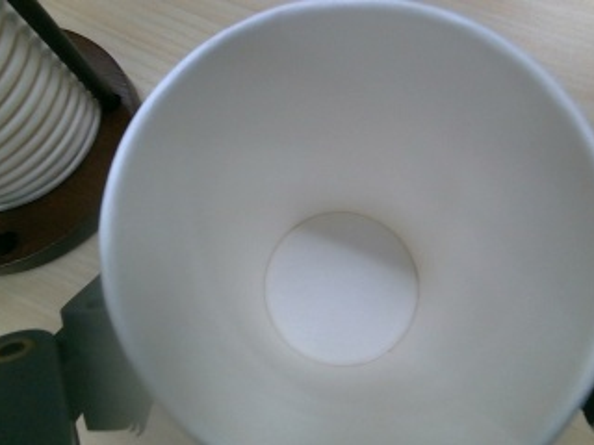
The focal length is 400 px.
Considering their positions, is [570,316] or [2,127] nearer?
[570,316]

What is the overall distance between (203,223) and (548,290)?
0.062m

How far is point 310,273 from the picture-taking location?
0.471 ft

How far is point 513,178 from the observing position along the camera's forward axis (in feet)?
0.265

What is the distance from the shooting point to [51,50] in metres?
0.128

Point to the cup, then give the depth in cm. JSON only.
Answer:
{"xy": [355, 214], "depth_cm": 14.5}

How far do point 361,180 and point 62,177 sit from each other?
0.110m

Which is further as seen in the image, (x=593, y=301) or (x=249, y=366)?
(x=249, y=366)

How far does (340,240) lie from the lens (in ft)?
0.477

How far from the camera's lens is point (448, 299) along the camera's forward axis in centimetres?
9.4

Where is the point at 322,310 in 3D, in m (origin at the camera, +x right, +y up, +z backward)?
(0.009, -0.031, -0.140)

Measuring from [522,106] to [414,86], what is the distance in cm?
2.3

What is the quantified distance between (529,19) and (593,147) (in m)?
0.145

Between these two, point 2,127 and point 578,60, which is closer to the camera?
point 2,127

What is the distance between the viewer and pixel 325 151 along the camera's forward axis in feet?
0.307

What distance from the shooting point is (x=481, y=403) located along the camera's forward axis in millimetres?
63

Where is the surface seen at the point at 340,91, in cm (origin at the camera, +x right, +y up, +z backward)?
(1.0, 3.0, -9.3)

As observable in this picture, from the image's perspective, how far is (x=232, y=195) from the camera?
0.087m
